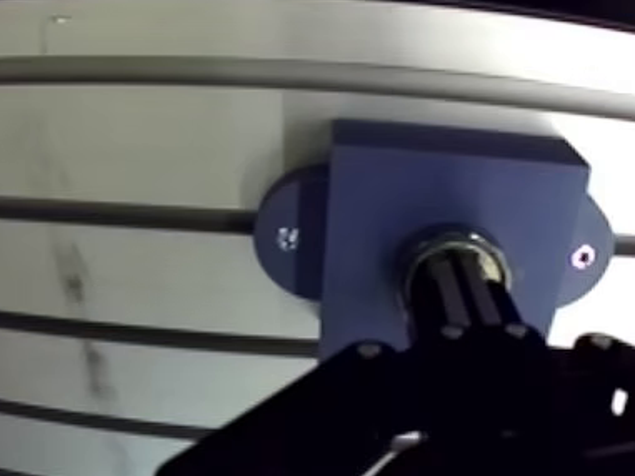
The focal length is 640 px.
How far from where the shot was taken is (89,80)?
190mm

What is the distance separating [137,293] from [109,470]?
0.10 m

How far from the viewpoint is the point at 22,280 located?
22.3 cm

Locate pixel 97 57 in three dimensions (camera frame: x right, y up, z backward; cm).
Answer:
(-7.1, 5.7, -19.0)

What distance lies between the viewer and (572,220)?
0.18 meters

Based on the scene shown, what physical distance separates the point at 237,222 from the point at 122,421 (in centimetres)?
11.3

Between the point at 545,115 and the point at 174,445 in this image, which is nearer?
the point at 545,115

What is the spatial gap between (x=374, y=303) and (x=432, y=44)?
0.260 feet

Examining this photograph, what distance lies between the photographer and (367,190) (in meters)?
0.17

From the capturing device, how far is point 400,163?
17.2cm

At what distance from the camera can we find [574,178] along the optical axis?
171 millimetres

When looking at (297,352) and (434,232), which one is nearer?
(434,232)

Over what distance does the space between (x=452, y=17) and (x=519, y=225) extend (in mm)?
64

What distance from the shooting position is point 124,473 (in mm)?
272

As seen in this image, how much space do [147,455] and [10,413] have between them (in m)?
0.07

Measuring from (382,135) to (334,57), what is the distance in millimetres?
28

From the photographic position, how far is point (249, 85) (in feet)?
0.62

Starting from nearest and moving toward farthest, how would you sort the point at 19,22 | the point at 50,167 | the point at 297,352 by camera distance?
the point at 19,22 → the point at 50,167 → the point at 297,352

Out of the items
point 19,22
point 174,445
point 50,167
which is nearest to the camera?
point 19,22

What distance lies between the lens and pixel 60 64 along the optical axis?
192mm

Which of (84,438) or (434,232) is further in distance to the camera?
(84,438)

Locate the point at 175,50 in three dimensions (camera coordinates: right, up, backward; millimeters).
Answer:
(-43, 56, -183)

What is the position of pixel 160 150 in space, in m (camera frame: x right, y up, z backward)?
(-0.050, 0.028, -0.198)
